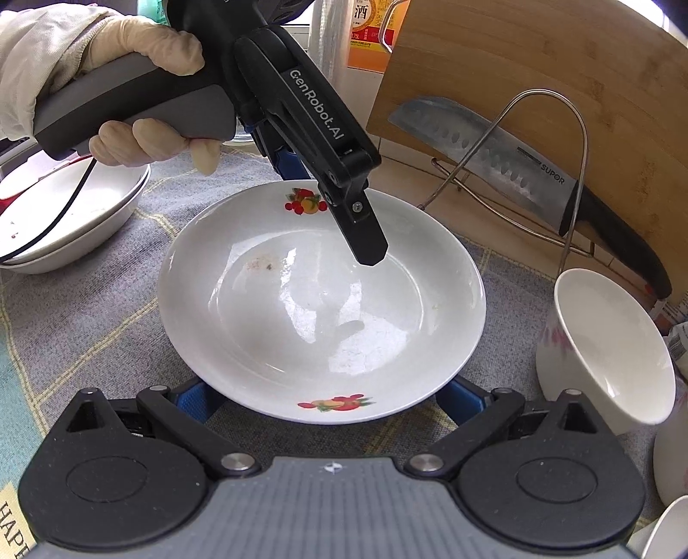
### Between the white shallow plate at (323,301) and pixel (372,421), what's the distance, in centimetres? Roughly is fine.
7 cm

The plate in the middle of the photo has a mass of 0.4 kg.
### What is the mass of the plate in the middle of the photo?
0.4 kg

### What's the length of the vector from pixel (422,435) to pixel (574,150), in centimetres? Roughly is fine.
24 cm

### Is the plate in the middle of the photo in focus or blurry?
The plate in the middle is in focus.

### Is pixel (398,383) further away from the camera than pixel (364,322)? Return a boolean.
false

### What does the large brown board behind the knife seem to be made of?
Wood or bamboo

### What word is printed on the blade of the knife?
SUPOR

